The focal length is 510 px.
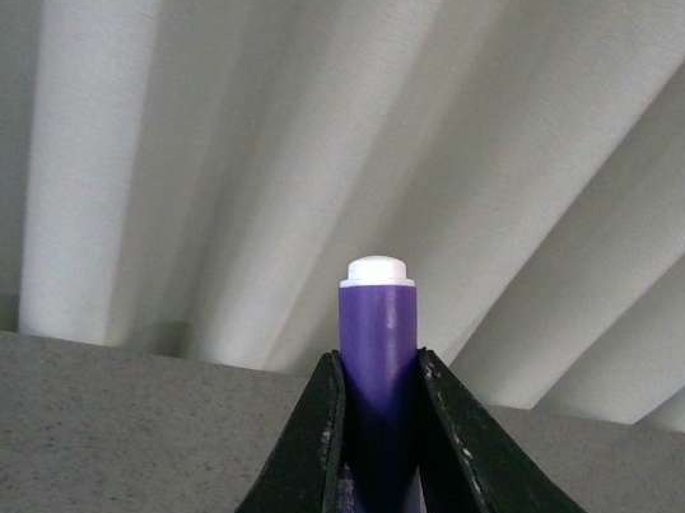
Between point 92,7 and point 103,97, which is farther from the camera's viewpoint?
point 103,97

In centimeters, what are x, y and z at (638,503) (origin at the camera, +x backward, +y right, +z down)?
(-54.6, 31.7, 26.5)

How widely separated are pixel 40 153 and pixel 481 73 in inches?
12.15

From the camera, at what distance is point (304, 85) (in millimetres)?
337

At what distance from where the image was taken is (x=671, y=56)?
0.33m

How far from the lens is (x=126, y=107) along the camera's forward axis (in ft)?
0.97

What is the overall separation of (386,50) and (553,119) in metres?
0.14

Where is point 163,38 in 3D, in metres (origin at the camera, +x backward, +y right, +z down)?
(-0.278, -0.099, -0.120)

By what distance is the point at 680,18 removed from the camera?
0.32m

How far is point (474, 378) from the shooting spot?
1.856ft

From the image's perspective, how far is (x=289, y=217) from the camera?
37.4 cm

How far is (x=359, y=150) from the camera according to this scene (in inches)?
13.25

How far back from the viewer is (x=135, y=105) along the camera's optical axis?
0.968 feet

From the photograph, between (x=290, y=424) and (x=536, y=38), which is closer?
(x=290, y=424)

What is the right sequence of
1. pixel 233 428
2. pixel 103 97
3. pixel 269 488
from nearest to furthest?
pixel 269 488 < pixel 103 97 < pixel 233 428

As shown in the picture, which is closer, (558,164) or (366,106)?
(366,106)

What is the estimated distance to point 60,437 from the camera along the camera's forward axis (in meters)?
0.34

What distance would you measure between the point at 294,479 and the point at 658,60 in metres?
0.37

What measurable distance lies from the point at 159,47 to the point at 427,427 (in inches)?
10.72

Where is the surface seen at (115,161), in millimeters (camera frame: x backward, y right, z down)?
(-316, -144, -60)

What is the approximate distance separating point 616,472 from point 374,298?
61.4 cm

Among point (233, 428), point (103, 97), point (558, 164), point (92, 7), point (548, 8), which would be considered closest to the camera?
point (92, 7)
